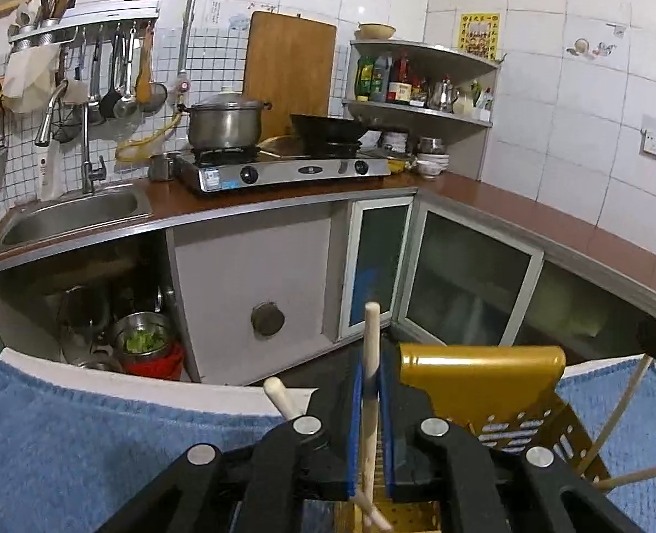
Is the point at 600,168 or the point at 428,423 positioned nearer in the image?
the point at 428,423

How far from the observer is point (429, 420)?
2.95 inches

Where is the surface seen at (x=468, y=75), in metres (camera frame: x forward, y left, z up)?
(1.433, -0.685, 0.991)

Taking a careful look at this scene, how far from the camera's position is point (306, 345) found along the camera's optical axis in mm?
1336

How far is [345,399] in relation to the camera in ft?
0.290

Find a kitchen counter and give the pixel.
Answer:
(507, 203)

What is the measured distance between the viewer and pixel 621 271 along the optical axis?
0.692 meters

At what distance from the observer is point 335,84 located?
148.1 centimetres

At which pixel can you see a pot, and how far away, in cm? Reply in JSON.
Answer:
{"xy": [224, 123], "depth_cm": 91.7}

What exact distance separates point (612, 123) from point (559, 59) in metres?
0.387

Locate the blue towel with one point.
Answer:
(68, 455)

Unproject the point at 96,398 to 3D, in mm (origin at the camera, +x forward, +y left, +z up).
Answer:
(279, 250, -134)

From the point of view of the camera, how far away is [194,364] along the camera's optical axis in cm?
98.9

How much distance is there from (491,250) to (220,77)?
1.224 m

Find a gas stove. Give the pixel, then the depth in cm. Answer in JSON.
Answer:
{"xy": [282, 170], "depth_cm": 97.1}

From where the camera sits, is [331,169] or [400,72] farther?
[400,72]

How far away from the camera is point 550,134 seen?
121.9cm

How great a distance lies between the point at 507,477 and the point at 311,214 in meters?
1.064

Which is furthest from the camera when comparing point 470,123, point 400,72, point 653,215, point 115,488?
point 470,123

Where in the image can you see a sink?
(73, 208)

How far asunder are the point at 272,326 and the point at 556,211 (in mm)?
1286

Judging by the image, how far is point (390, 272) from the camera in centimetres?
138.0

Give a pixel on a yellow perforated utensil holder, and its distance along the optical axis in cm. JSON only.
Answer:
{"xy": [485, 395], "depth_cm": 16.5}
